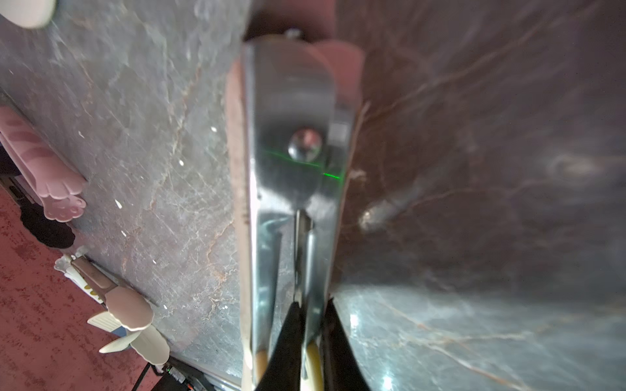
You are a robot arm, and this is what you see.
[INFO] closer to viewer the surface at <499, 327> vs the surface at <57, 52>: The surface at <499, 327>
[INFO] viewer distance to the surface at <149, 261>: 230 millimeters
[INFO] the surface at <323, 361> z distance from camera: 78 millimeters
[INFO] depth of the surface at <121, 145>: 146 millimeters
